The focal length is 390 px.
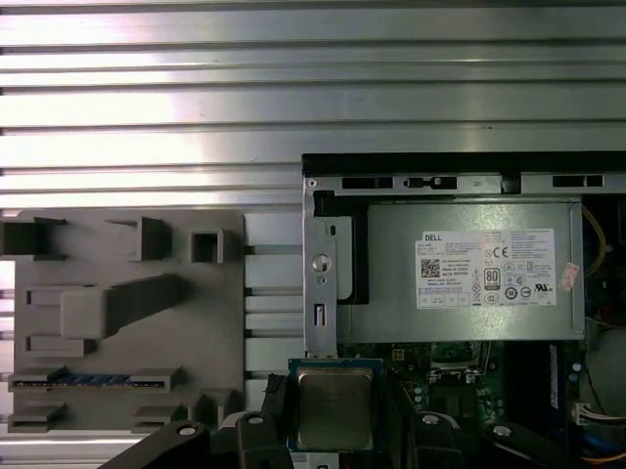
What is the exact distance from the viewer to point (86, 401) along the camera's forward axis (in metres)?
0.362

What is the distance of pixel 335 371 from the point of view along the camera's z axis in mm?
148

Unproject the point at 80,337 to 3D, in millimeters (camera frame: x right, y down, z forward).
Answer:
(-137, 58, 225)

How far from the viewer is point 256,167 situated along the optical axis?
37.3 centimetres

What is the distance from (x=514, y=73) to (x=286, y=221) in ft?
0.869

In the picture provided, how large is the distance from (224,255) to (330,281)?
0.515 ft

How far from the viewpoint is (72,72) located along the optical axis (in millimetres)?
377

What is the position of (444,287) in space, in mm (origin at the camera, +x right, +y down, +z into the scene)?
(72, 27, 212)

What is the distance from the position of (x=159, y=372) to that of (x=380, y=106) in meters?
0.326

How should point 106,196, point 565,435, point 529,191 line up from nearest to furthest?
point 529,191 < point 565,435 < point 106,196

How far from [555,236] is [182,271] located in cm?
30.1

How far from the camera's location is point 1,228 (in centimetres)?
32.9

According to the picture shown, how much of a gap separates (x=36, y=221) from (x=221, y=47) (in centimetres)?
23.3

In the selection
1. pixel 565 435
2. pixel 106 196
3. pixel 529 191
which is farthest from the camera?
pixel 106 196

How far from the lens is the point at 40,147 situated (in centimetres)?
37.5

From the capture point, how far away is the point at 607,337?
0.360m

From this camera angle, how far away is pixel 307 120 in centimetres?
37.4

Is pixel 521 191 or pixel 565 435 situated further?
pixel 565 435

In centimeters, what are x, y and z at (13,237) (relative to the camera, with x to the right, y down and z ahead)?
(-26.5, -0.1, 33.7)

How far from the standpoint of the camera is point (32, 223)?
352mm

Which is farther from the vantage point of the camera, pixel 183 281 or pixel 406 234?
pixel 183 281

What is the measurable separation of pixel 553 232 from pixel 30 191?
44.3 centimetres

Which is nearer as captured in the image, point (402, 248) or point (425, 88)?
point (402, 248)
